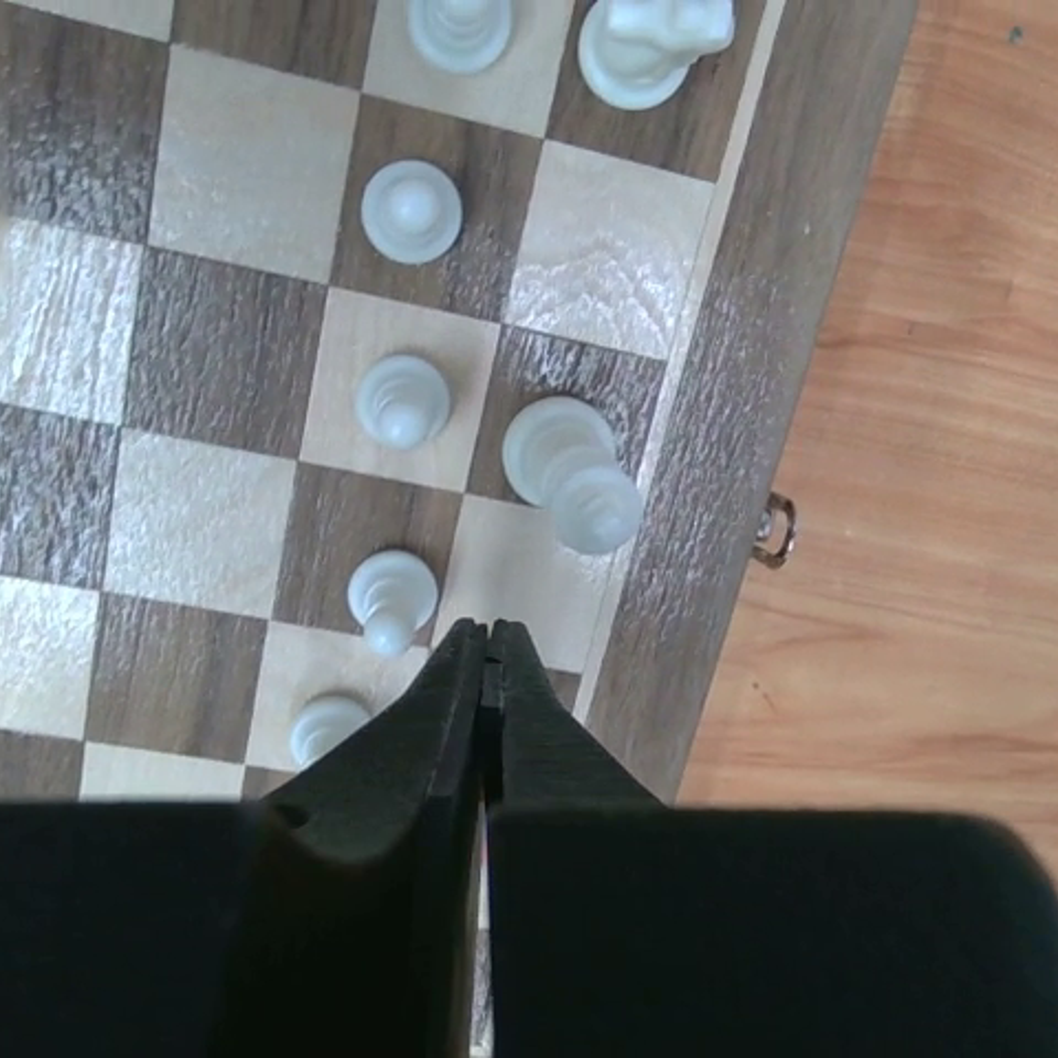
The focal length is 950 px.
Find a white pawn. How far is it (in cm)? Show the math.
Location: (391, 583)
Endpoints: (363, 631), (420, 561)
Size in the image = √((420 - 363)² + (631 - 561)²) = 90 px
Physical size ≈ 1.6 cm
Depth = focal length · physical size / size in the image = 950 · 1.6 / 90 = 16.9 cm
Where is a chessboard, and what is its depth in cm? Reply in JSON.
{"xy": [73, 186], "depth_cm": 14.9}
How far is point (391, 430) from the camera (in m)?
0.160
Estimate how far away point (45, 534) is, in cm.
16.5
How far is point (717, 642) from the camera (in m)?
0.184
